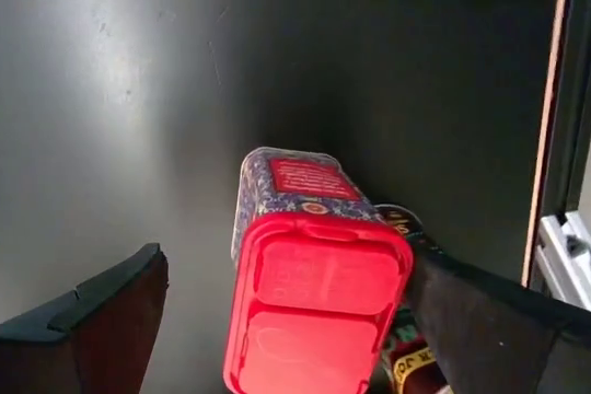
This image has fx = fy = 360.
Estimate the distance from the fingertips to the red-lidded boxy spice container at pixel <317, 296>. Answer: approx 0.7 in
